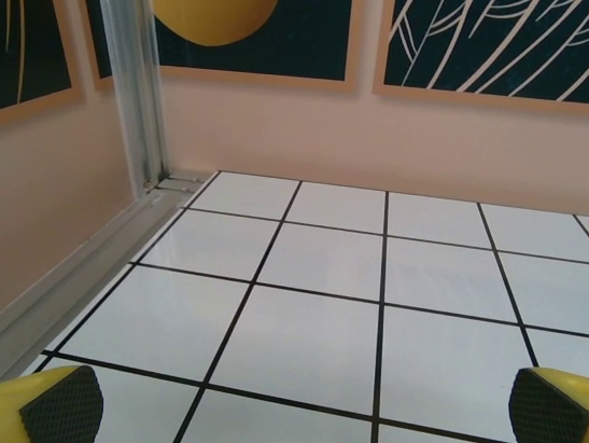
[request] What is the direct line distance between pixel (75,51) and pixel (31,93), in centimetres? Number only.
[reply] 7.2
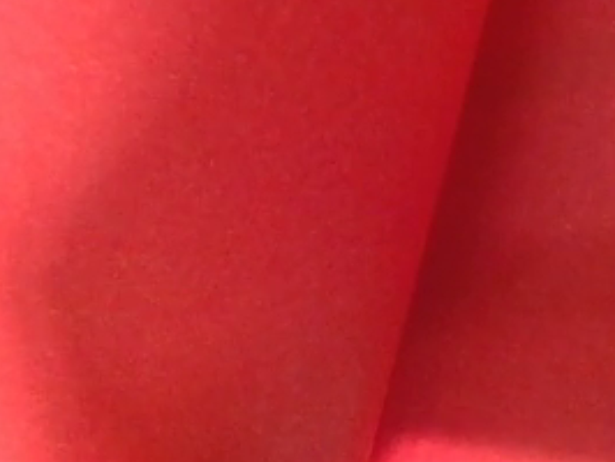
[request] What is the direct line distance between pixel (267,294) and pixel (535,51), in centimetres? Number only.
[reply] 3.6
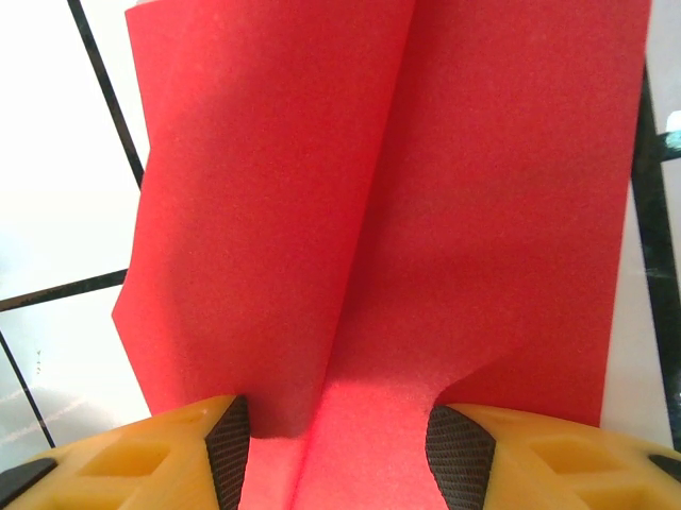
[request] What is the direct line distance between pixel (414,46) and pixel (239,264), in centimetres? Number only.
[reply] 5.0
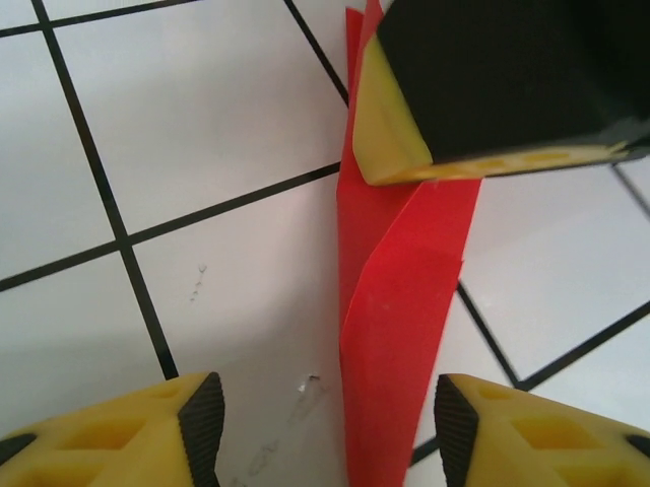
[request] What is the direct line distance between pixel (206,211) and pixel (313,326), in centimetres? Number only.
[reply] 5.4
